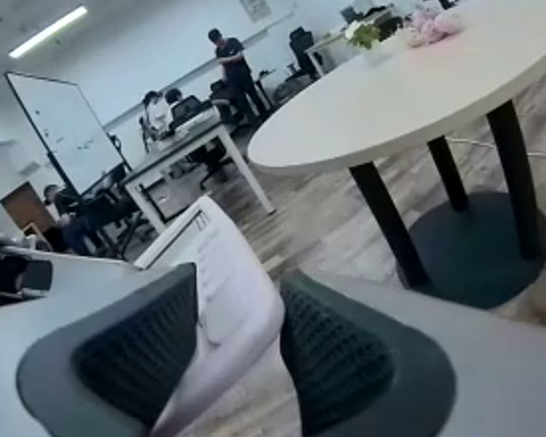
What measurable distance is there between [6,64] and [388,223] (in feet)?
19.95

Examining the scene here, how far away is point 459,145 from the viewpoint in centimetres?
158.2

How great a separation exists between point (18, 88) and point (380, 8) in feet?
13.52

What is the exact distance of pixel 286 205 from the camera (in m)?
2.27

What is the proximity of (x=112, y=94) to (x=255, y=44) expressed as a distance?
280.2cm

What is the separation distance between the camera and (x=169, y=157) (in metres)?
1.91

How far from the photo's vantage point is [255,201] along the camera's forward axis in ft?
8.59

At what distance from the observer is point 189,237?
198 millimetres

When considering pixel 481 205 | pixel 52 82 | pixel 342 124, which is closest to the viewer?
pixel 342 124

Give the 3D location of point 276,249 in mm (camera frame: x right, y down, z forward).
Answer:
(25, 188, 1888)

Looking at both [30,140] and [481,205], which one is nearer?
[481,205]

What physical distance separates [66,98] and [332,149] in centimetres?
246.1

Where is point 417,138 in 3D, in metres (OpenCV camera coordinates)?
(0.216, -0.107, 0.417)

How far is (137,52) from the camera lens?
428.7cm

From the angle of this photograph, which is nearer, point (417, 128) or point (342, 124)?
point (417, 128)

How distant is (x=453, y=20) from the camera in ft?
2.01

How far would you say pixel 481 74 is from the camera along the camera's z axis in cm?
41.0

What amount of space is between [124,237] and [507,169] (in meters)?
3.38

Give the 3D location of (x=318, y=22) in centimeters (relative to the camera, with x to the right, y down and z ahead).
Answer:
(95.5, -354.8, 476.5)

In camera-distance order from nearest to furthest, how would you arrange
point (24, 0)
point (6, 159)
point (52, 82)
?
point (52, 82), point (24, 0), point (6, 159)

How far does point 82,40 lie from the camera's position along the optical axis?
3.90 metres

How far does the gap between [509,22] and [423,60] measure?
22.1 centimetres

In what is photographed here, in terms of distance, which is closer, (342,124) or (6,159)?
(342,124)
